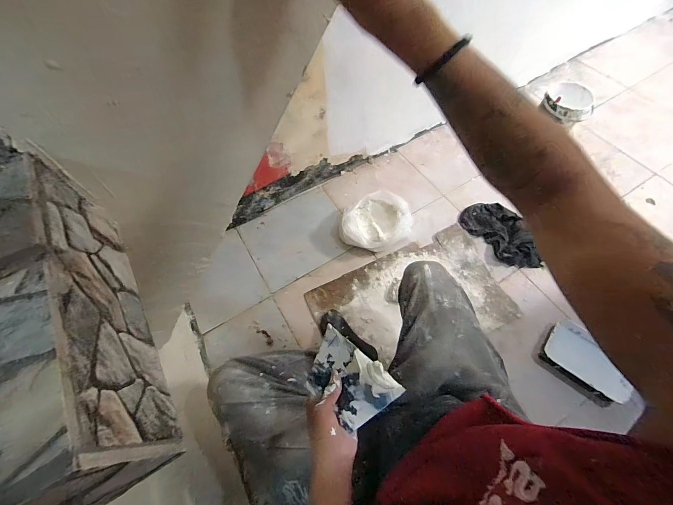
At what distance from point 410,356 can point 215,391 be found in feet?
1.24

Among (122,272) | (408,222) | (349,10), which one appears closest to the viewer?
(349,10)

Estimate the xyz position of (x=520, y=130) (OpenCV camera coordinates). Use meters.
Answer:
(0.180, -0.119, 0.292)

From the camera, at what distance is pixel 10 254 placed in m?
0.23

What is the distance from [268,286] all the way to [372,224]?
45.5cm

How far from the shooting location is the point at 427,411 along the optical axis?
1.532 ft

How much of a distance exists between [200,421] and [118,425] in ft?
2.54

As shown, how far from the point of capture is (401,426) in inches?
18.21

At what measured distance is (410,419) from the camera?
0.47 m

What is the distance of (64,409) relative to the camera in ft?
0.58

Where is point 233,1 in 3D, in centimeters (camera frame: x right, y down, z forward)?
(-9.5, -23.1, 27.5)

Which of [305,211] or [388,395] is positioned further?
[305,211]

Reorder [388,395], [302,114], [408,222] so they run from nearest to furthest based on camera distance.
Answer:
[388,395]
[302,114]
[408,222]

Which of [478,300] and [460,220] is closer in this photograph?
[478,300]

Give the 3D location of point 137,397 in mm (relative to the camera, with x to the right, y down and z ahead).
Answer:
(-163, 119, 245)

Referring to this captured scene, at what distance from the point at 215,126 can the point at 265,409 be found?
481 mm

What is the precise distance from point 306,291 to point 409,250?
40.6 cm

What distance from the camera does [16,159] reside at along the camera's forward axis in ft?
0.89

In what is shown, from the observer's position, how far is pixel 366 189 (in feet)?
4.17

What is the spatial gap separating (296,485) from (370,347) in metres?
0.45

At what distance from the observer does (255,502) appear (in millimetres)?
806

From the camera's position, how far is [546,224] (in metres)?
0.28

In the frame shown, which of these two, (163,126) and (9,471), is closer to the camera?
(9,471)
